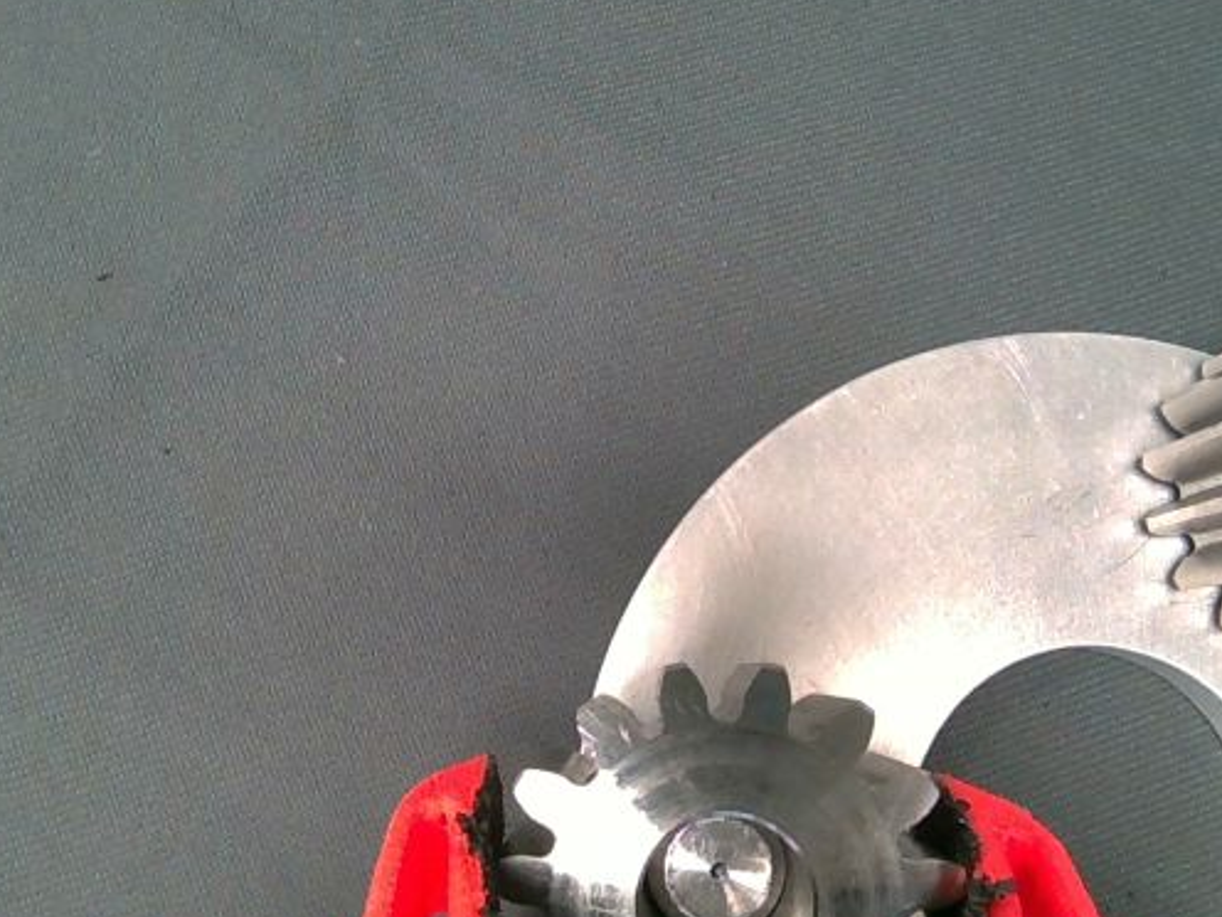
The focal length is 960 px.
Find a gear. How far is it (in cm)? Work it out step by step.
Position in the image: (732, 878)
Edge pixels: (540, 907), (930, 907)
Size in the image = 930 − 540 = 390 px
True size ≈ 3.4 cm
Depth = focal length × true size ÷ size in the image = 960 × 3.4 ÷ 390 = 8.4 cm
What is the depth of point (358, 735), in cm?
12.8
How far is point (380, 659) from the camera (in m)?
0.129
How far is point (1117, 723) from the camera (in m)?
0.131
